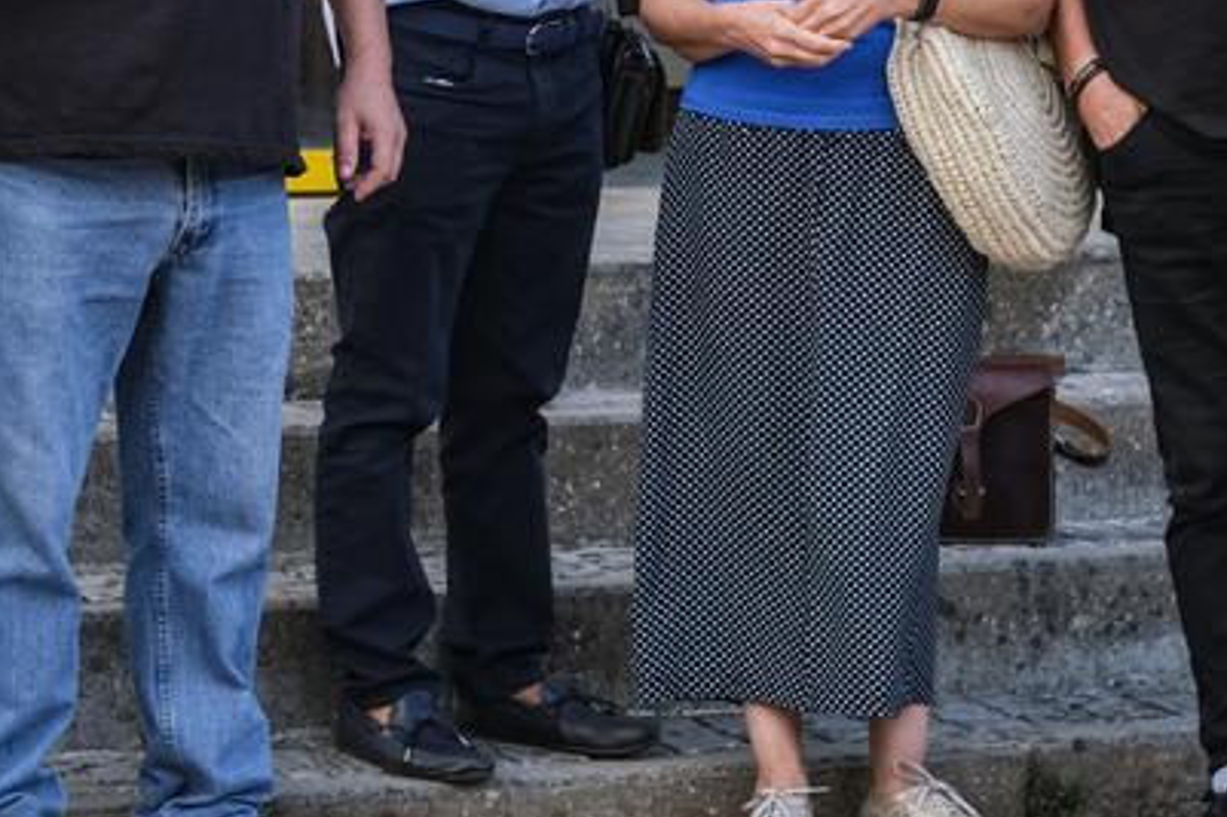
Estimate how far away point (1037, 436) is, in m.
6.367
